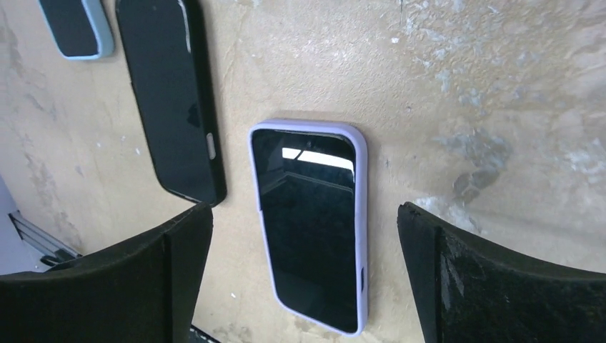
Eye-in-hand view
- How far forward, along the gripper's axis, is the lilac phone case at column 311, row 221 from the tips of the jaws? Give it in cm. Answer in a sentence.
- The lilac phone case at column 311, row 221 lies ahead of the gripper tips, along the gripper axis, by 1.6 cm.
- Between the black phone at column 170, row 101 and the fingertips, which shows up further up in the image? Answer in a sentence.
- The black phone at column 170, row 101 is further up in the image.
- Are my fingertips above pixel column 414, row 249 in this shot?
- Yes.
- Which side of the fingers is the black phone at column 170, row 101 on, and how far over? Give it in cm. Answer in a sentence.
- The left-right offset of the black phone at column 170, row 101 with respect to the end effector is 9.6 cm left.
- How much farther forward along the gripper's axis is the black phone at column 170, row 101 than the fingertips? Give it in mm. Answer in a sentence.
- Counting only the direction the gripper points, the black phone at column 170, row 101 is ahead of the jaw tips by 96 mm.
